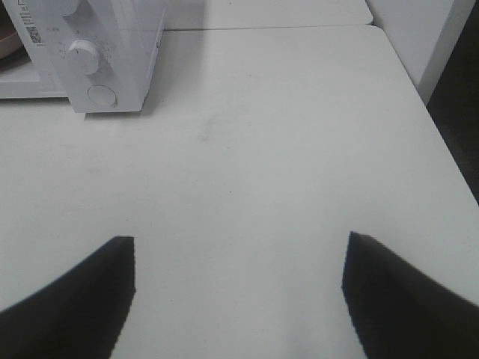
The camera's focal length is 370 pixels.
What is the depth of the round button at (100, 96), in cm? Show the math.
Actual size ≈ 3.7 cm
Endpoints: (88, 96), (116, 96)
Size in pixels = 116 - 88 = 28 px
Distance = focal length * actual size / size in pixels = 370 * 3.7 / 28 = 48.9 cm
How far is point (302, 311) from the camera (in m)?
0.345
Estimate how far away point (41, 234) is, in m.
0.409
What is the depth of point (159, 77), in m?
0.603
